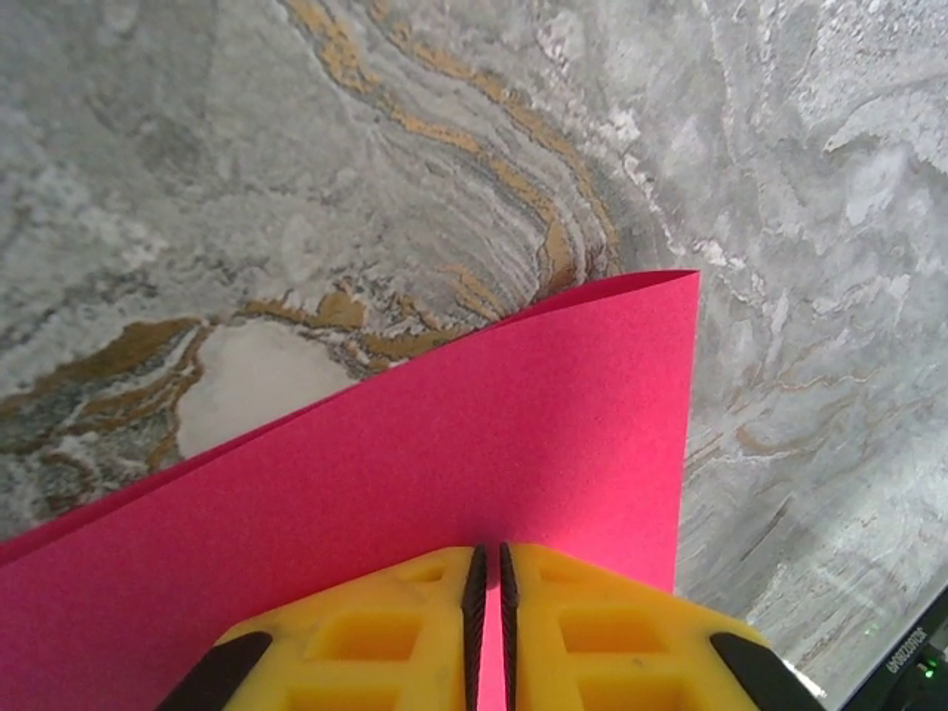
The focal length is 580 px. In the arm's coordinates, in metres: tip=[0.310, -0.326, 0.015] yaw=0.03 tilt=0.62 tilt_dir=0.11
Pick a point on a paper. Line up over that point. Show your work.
Paper: pixel (535, 430)
Going straight down, the gripper lands at: (482, 567)
Offset right in the picture ≈ 0.008 m
Offset up in the picture ≈ 0.025 m
Picture right, in the arm's axes = (cos(yaw), sin(yaw)) = (cos(0.03), sin(0.03)) = (1.000, 0.030)
Picture up, in the arm's axes = (-sin(yaw), cos(yaw)) = (-0.030, 1.000)
Move = offset right × picture right + offset up × picture up = 0.008 × (1.000, 0.030) + 0.025 × (-0.030, 1.000) = (0.007, 0.025) m
Goal = tip + move = (0.310, -0.326) + (0.007, 0.025) = (0.317, -0.301) m
Distance to move = √(0.007² + 0.025²) = 0.026 m
Lined up to begin with (within 0.02 m)? 0.026 ≥ 0.02, so no
